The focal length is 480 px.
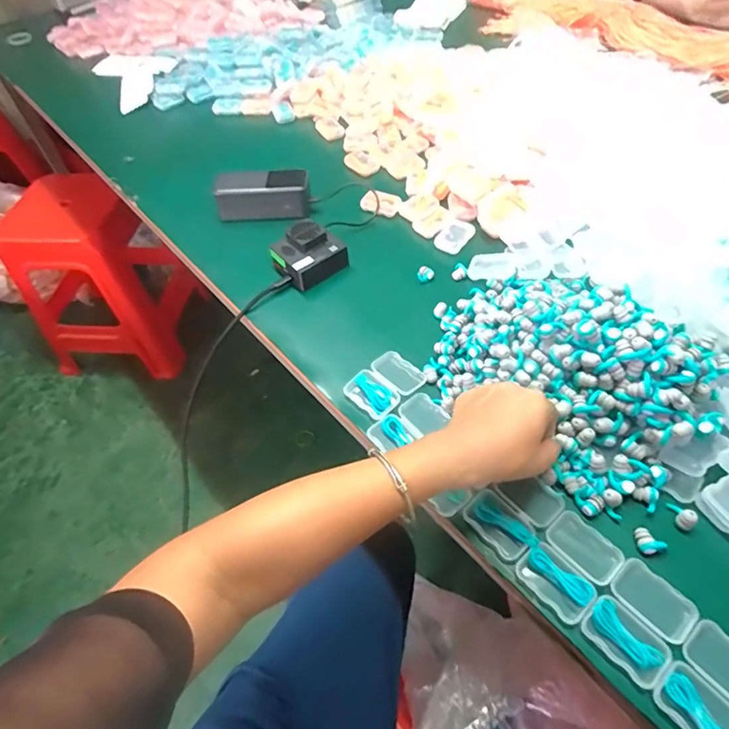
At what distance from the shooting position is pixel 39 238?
123.8cm

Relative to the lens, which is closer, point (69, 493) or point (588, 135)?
point (588, 135)

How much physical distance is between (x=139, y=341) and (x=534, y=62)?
1238 millimetres

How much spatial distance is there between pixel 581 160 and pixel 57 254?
1.251 metres

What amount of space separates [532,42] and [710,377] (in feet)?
2.684

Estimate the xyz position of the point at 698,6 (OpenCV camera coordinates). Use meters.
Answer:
(0.708, -0.761, 1.015)

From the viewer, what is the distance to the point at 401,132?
0.794 meters

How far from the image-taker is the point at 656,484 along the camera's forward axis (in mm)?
423

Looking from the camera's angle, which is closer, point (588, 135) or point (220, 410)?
point (588, 135)

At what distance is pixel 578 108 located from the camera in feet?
2.495

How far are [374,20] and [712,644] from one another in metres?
1.291

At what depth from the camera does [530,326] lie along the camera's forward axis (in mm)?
470

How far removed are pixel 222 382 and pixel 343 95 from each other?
846 mm

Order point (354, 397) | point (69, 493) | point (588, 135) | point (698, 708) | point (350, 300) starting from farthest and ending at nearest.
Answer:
point (69, 493)
point (588, 135)
point (350, 300)
point (354, 397)
point (698, 708)

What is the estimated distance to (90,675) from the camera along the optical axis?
230 mm

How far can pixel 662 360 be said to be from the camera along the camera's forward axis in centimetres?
40.8

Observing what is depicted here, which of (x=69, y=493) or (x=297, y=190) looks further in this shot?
(x=69, y=493)

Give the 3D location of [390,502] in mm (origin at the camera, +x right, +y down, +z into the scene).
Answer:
(18, 95, 334)

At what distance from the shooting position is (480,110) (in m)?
0.742

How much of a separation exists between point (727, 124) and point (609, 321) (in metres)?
0.433

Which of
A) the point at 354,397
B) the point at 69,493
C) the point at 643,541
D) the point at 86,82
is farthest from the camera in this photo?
the point at 69,493

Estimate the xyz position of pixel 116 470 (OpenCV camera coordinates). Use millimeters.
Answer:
(-696, 297, 1344)

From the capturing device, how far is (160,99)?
0.942m
